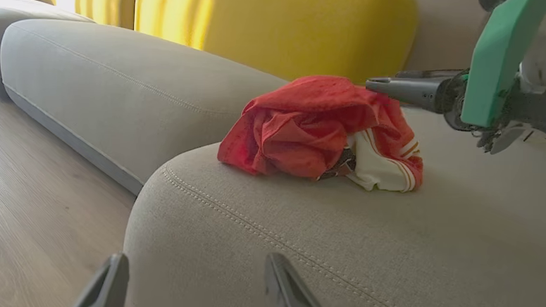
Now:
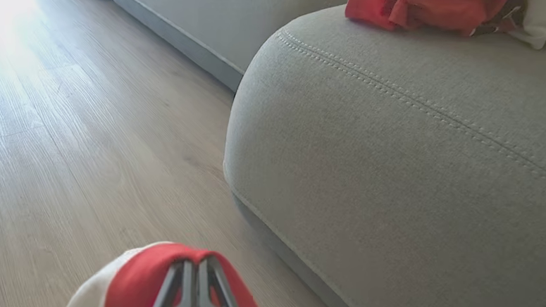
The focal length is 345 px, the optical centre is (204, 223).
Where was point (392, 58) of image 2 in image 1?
[257, 201]
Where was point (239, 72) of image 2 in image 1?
[140, 179]
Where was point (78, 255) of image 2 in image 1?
out of view
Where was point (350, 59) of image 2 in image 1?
[224, 200]
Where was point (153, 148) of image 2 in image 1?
[52, 257]
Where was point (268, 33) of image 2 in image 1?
[163, 150]
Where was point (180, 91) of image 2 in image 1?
[83, 194]
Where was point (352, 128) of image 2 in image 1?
[230, 262]
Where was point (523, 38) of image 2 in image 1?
[357, 181]
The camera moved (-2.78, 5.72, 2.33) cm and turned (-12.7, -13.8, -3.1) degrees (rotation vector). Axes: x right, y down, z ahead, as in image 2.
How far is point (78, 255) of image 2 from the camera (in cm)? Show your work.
Match in image 1: out of view, so can't triangulate
Estimated depth ≈ 58.2 cm
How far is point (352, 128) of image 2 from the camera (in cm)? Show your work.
Match in image 1: (230, 262)
Lens distortion: small
Corrected for the turn = (230, 262) rotated by (12.7, 13.8, 3.1) degrees = (317, 189)
Shift in y = 189 - 128 = 61 px
Pixels from centre = 189 - 223 = -34 px
Depth = (focal length · move down - pixels from centre · move ahead) / shift = (345 · 5.72 - (-34) · 2.33) / 61 = (1973.4 - (-79.22)) / 61 = 2052.62 / 61 = 33.6 cm
